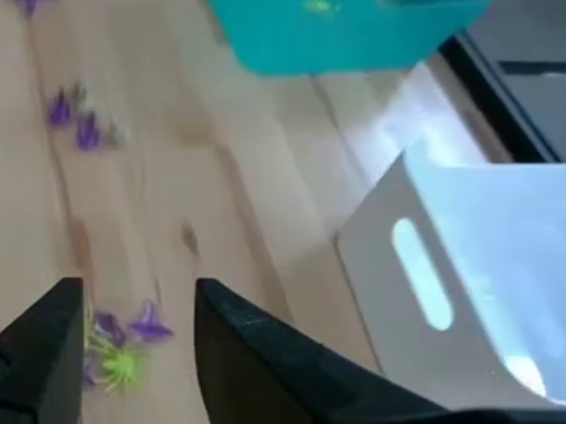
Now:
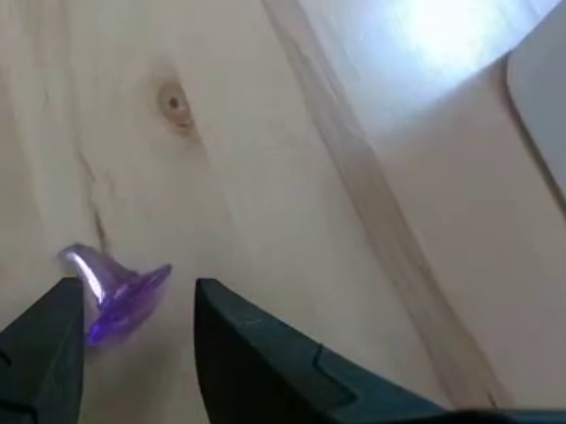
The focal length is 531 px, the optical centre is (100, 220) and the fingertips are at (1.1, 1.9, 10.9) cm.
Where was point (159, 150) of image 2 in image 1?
[182, 259]
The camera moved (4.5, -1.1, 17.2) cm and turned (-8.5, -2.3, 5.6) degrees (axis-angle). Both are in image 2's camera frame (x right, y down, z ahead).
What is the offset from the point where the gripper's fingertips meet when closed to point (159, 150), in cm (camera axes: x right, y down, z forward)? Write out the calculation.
In image 1: (182, 259)
Lens distortion: small
Without the rotation = (182, 259) rotated by (8.5, 2.3, -5.6) degrees = (204, 171)
Disparity in x = 204 - 159 = 45 px
Pixels from centre = 204 - 100 = 104 px
Depth = (focal length * move right - pixels from centre * move ahead) / disparity = (531 * 4.5 - 104 * 17.2) / 45 = (2389.5 - 1788.8) / 45 = 600.7 / 45 = 13.3 cm
Right of the camera = (x - centre x) * depth / focal length = (159 - 100) * 13.3 / 531 = 1.5 cm
Down from the camera = (y - centre y) * depth / focal length = (150 - 220) * 13.3 / 531 = -1.8 cm
Offset = (right, down, depth) - fingertips = (1.5, -1.8, 13.3) - (1.1, 1.9, 10.9) = (0.4, -3.7, 2.4) cm
Between the fingers? no
